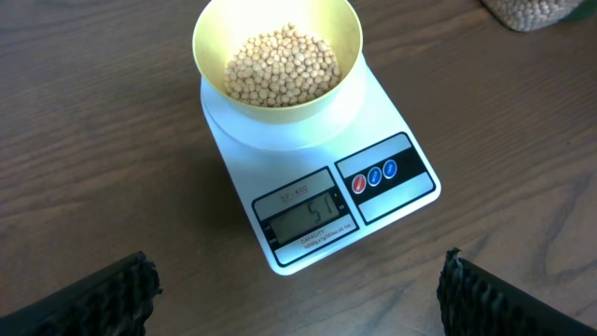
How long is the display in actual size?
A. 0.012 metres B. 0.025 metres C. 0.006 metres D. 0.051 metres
D
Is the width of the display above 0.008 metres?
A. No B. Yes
B
